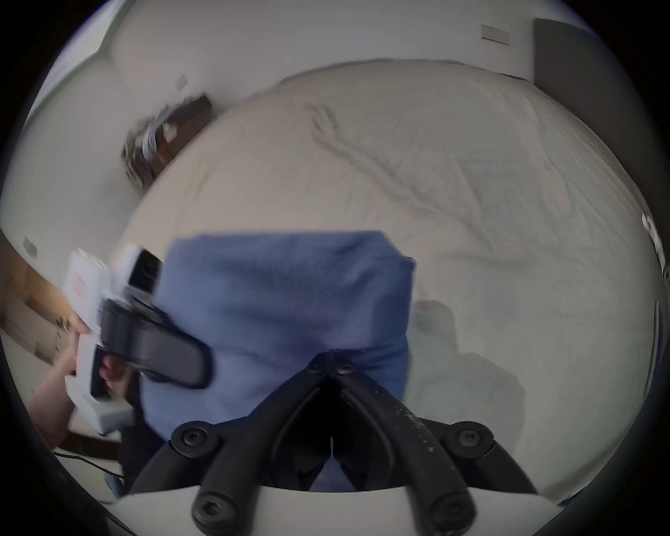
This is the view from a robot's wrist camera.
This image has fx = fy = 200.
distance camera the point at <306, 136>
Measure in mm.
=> 276 mm
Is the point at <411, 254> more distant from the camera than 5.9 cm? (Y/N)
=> Y
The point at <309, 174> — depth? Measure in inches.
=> 9 in
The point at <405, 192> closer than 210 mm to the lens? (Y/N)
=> Y
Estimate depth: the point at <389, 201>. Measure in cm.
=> 17 cm
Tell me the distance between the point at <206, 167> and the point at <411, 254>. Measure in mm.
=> 501 mm
